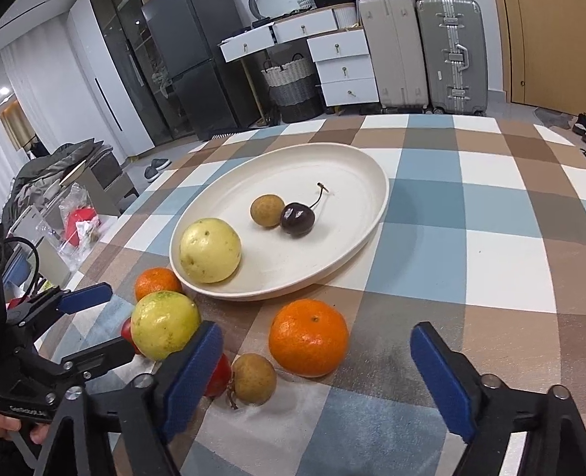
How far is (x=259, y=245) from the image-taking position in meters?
0.229

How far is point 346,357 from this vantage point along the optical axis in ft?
0.457

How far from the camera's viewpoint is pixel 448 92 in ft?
3.810

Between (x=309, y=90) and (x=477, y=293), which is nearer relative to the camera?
(x=477, y=293)

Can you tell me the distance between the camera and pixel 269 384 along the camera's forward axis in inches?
4.95

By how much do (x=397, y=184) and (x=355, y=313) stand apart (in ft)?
0.448

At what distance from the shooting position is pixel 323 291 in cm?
17.8

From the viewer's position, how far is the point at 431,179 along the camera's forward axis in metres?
0.227

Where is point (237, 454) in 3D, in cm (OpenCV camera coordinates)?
(-3.3, 11.7, 11.3)

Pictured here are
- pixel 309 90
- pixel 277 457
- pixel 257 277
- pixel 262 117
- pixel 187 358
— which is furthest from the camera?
pixel 262 117

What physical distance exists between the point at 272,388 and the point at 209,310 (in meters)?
0.090

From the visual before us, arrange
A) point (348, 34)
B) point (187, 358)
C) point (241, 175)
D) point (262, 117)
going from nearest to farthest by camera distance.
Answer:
point (187, 358), point (241, 175), point (348, 34), point (262, 117)

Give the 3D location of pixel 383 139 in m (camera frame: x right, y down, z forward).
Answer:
(0.108, -0.123, 0.309)

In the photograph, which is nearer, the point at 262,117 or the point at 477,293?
the point at 477,293

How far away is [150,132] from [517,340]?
3.292 m

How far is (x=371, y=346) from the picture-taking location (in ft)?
0.456

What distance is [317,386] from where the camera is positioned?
0.131 meters

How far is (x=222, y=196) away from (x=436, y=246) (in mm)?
219

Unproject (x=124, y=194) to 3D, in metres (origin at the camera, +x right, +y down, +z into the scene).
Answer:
(-1.146, -0.304, 1.588)

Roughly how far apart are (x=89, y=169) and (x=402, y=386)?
1.487 m

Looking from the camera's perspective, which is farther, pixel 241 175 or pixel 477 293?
pixel 241 175

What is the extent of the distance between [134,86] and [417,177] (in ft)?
10.007

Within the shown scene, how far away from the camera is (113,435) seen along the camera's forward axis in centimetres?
13.2
